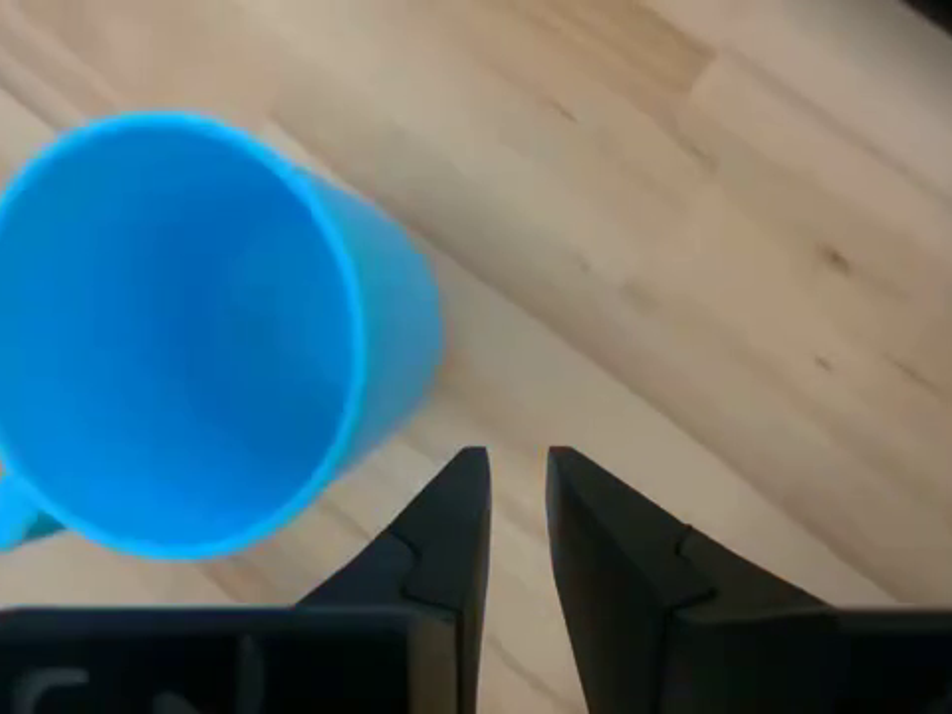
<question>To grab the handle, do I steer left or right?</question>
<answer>left</answer>
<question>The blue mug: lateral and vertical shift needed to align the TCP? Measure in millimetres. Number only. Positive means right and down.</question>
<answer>(-88, -7)</answer>
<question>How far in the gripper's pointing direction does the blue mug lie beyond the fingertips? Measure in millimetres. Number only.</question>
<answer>88</answer>
